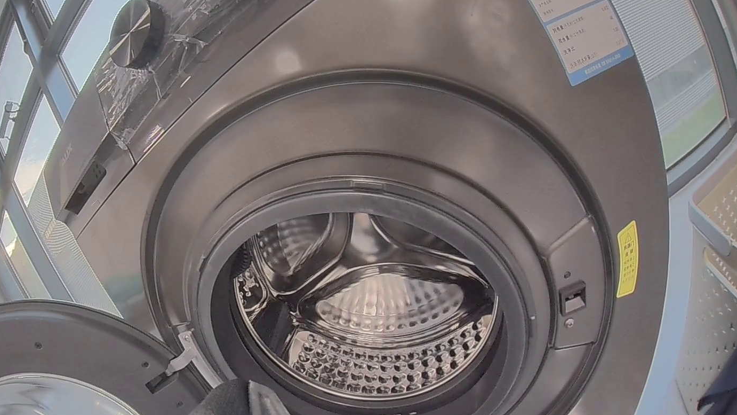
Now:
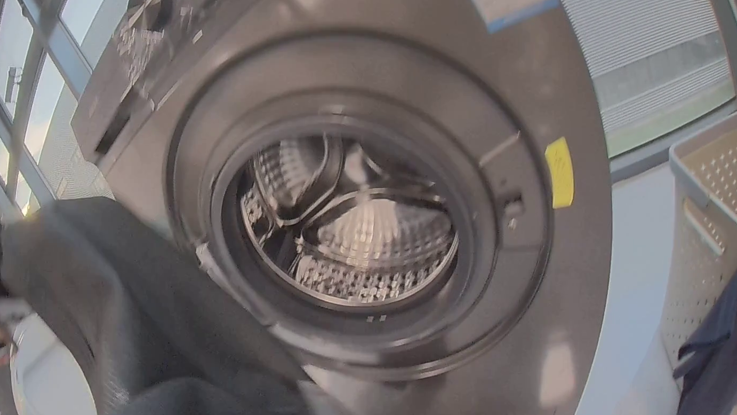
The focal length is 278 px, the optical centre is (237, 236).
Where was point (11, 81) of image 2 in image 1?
[7, 116]
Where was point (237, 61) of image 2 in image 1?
[242, 108]
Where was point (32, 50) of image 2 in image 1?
[30, 87]
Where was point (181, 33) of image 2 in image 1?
[172, 67]
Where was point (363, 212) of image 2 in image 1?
[372, 284]
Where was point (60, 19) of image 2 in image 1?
[60, 59]
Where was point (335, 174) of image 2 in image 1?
[340, 242]
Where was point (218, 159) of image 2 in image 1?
[211, 231]
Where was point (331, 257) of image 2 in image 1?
[332, 332]
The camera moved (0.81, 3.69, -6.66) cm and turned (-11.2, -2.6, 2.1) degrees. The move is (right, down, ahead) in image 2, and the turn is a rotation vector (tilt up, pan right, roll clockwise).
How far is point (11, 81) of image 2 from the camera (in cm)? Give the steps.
Match in image 1: (7, 116)
Lens distortion: too large to triangulate
Estimated depth ≈ 173.4 cm
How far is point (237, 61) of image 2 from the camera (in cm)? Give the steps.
Match in image 1: (242, 108)
Lens distortion: too large to triangulate
Estimated depth ≈ 23.4 cm
